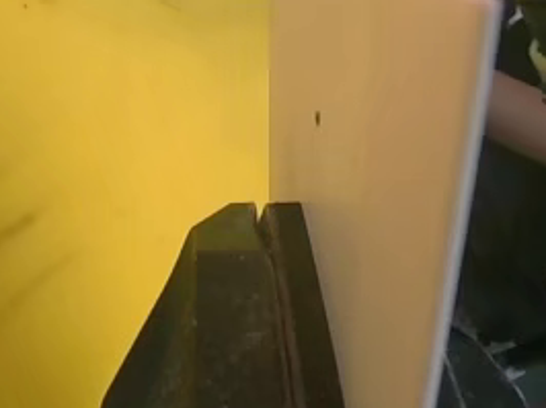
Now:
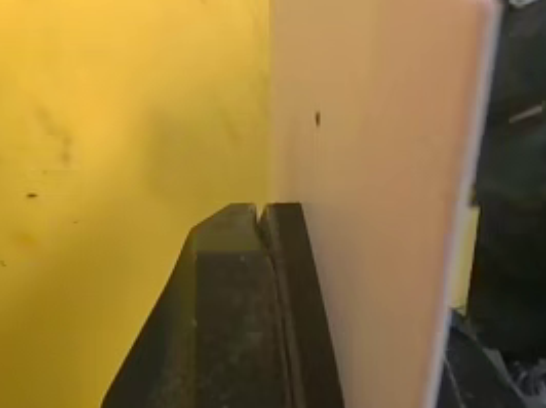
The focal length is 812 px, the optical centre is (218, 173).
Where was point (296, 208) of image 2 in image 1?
on the gripper
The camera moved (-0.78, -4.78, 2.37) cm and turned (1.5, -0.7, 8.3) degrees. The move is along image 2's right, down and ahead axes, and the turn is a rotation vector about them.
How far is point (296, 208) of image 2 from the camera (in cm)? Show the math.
Same point in image 1: it moves with the camera, so can't triangulate
Depth ≈ 8.3 cm
